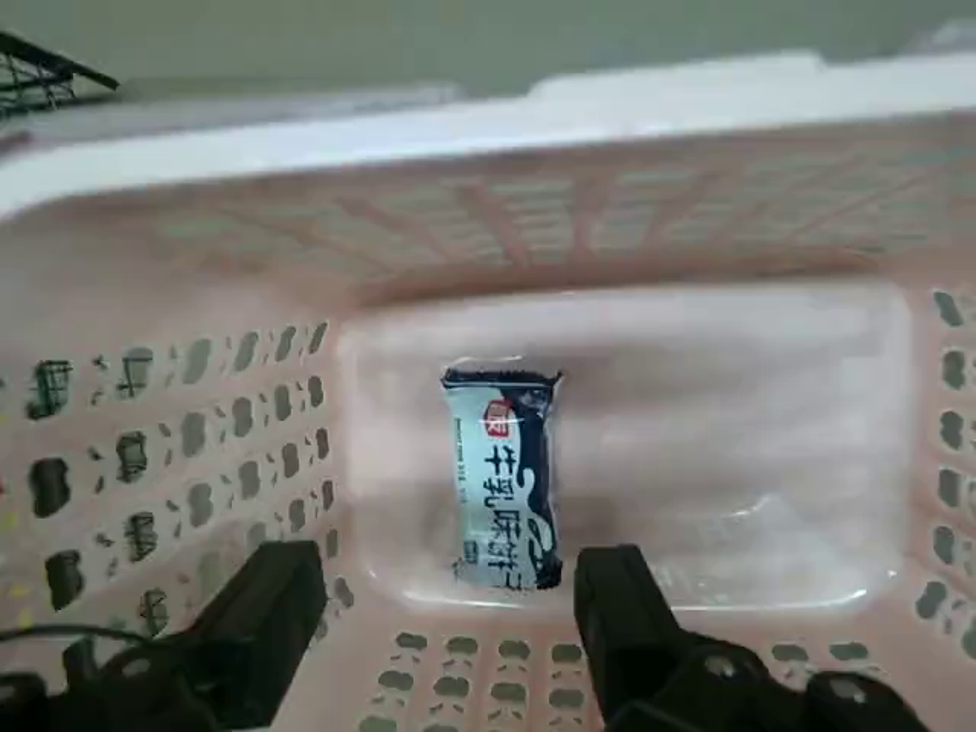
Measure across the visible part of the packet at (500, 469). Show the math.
True size ≈ 8.9 cm
Endpoints: (500, 586), (501, 369)
Size in pixels = √((501 − 500)² + (586 − 369)²) = 217 px
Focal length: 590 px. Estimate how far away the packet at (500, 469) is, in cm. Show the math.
Distance = focal length × true size / size in pixels = 590 × 8.9 / 217 = 24.2 cm
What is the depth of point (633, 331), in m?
0.24
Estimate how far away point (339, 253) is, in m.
0.17
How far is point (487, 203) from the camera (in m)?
0.12
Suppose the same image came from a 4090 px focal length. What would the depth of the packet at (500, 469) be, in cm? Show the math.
Distance = focal length × true size / size in pixels = 4090 × 8.9 / 217 = 167.7 cm
